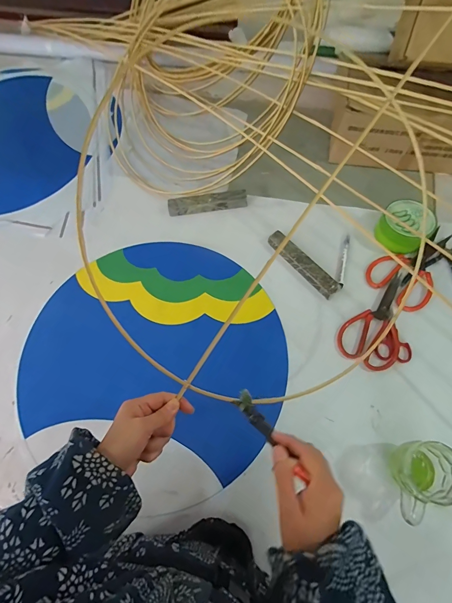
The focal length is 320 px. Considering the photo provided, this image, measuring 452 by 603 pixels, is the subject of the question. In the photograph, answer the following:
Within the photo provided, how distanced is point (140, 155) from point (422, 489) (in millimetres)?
903

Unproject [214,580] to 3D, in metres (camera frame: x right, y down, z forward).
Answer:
(-0.012, 0.309, 0.356)

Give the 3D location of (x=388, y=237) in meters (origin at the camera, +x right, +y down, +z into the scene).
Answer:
(0.342, -0.135, 0.677)

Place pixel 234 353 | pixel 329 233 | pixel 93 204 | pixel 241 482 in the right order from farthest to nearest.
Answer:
pixel 93 204
pixel 329 233
pixel 234 353
pixel 241 482

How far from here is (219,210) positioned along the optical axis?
739 millimetres

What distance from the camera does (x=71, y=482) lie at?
0.317 metres

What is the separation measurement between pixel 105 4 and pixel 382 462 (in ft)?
6.584

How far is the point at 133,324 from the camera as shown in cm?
65.2

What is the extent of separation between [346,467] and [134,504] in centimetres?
34.7

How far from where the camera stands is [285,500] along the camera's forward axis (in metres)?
0.317

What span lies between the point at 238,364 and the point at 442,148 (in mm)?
672

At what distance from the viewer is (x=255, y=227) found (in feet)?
2.354

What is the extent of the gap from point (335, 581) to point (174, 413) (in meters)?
0.228

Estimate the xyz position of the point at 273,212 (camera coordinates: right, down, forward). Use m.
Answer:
(0.105, -0.197, 0.711)

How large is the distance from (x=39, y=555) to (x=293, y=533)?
24.3cm

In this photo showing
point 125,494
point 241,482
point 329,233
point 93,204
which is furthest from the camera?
point 93,204

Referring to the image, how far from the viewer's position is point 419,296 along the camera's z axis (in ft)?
2.107

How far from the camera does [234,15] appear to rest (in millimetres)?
859

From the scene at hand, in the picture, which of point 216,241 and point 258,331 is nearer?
point 258,331

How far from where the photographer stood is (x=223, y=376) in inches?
22.79

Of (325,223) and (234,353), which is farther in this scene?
(325,223)

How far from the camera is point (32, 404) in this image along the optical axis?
590 mm
